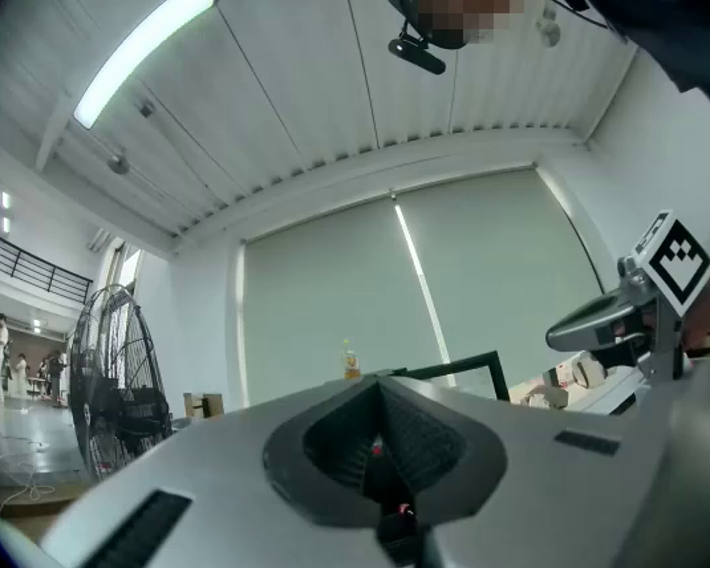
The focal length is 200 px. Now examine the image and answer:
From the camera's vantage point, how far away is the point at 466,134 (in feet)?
5.336

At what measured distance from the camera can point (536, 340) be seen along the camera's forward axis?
3.927ft

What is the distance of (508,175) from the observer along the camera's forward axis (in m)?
1.658

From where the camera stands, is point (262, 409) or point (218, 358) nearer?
point (262, 409)

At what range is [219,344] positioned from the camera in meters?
1.686

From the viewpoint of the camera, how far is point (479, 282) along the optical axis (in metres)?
1.456

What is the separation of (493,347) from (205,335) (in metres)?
2.597

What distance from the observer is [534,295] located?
1295mm

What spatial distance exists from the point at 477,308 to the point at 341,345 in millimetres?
1133

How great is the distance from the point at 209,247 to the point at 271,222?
85.3cm

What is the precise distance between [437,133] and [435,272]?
1.499 meters

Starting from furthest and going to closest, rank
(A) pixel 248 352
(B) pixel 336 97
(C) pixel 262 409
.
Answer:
(A) pixel 248 352
(B) pixel 336 97
(C) pixel 262 409

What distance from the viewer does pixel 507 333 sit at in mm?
1284

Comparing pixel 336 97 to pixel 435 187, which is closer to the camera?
pixel 336 97

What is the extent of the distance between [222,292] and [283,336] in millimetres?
803

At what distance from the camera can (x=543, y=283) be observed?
129.5cm

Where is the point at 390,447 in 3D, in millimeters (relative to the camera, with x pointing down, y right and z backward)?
(86, 17, -87)

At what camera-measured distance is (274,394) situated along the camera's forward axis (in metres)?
1.595

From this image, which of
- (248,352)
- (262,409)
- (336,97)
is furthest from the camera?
(248,352)

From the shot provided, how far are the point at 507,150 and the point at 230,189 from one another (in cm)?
309.6

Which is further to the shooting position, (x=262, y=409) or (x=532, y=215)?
(x=532, y=215)

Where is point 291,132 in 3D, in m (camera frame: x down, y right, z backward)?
(-1.340, -0.593, -1.482)

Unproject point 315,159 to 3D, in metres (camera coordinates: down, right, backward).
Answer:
(-1.257, -0.425, -1.819)
